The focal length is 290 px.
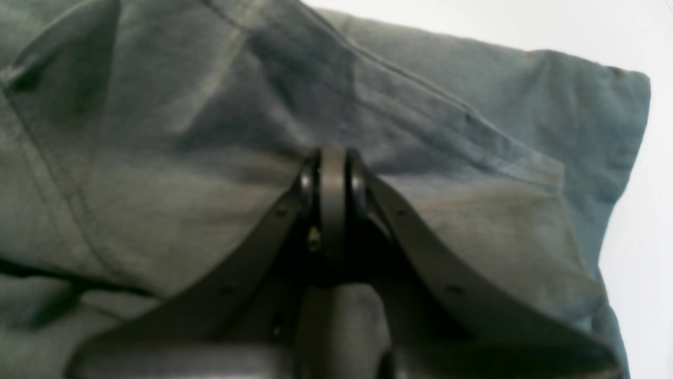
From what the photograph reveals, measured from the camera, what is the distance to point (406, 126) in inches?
5.00

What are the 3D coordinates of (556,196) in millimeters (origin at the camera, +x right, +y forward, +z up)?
(106, 138, -3)

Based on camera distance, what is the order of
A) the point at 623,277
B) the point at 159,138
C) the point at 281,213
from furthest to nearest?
the point at 623,277 > the point at 159,138 > the point at 281,213

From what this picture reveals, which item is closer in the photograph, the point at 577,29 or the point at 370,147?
the point at 370,147

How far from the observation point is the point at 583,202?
0.474ft

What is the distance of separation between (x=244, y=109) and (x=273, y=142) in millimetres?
17

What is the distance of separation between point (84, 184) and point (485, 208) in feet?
0.537

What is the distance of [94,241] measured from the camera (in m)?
0.102

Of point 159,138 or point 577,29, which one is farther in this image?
point 577,29

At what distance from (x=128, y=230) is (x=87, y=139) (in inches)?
1.55

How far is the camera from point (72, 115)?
10.9cm

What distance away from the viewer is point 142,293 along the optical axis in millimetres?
104

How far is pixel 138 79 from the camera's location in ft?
0.359

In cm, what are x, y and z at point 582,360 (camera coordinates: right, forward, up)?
(3.2, 3.7, -2.2)

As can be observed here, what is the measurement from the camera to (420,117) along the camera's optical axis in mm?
127

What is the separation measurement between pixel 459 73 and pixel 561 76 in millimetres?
59

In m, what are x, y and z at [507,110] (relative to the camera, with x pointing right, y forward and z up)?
(0.084, 0.142, 0.039)

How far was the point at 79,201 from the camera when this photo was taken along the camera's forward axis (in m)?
0.105

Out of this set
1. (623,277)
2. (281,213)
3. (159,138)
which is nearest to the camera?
(281,213)

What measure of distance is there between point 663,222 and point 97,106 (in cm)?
29.8

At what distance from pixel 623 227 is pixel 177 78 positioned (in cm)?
23.7

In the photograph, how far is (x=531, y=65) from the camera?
145mm

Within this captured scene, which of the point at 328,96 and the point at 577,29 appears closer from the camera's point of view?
the point at 328,96
